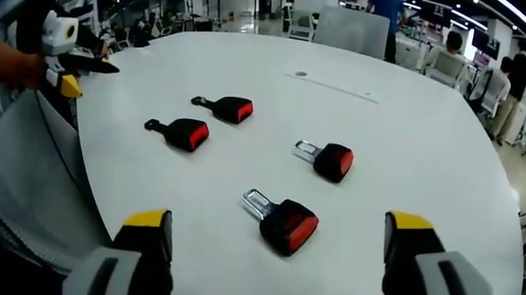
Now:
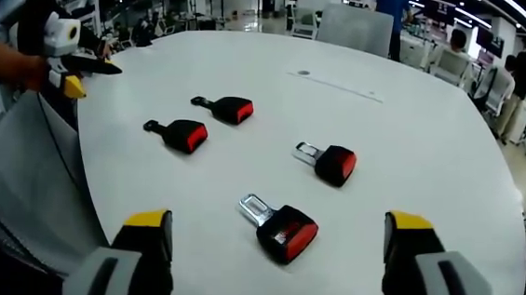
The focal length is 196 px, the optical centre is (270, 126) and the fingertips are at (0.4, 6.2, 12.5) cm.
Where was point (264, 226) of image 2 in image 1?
[267, 220]
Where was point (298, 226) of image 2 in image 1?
[300, 218]
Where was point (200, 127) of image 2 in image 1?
[202, 125]
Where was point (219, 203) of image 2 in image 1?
[220, 200]
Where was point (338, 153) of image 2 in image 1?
[336, 150]
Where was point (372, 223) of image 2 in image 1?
[371, 216]
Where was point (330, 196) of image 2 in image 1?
[329, 192]
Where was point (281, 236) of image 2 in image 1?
[283, 229]
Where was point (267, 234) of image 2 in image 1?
[270, 228]
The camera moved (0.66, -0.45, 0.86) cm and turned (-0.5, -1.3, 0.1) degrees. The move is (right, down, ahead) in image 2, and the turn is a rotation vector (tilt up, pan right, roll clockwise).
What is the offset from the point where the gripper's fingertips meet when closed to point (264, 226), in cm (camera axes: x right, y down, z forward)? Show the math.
Same point in image 1: (267, 220)
Lens distortion: small
Corrected for the turn = (267, 220) rotated by (0.5, 1.3, -0.1) degrees = (272, 218)
Parallax in x = 272 - 264 = 8 px, too small to triangulate
Depth ≈ 16.9 cm
Right of the camera ≈ -0.6 cm
Down from the camera ≈ 9.5 cm
Offset = (right, down, depth) - fingertips = (-0.6, 9.5, 16.9) - (0.4, 6.2, 12.5) = (-1.0, 3.3, 4.4) cm
If I closed now, would that point be between the fingertips? no
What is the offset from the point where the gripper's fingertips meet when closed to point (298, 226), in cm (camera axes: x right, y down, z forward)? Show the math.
Same point in image 1: (300, 218)
Lens distortion: large, but it mostly cancels out here
Corrected for the turn = (300, 218) rotated by (0.5, 1.3, -0.1) degrees = (305, 216)
Parallax in y = 216 - 226 = -10 px
Pixels from centre = 216 - 126 = 90 px
Depth = (focal length * move down - pixels from centre * move ahead) / parallax = (196 * (-0.45) - 90 * 0.86) / (-10) = (-88.2 - 77.4) / (-10) = -165.6 / (-10) = 16.6 cm
Right of the camera ≈ 2.6 cm
Down from the camera ≈ 9.4 cm
Offset = (right, down, depth) - fingertips = (2.6, 9.4, 16.6) - (0.4, 6.2, 12.5) = (2.2, 3.2, 4.1) cm
If I closed now, would that point be between the fingertips? no
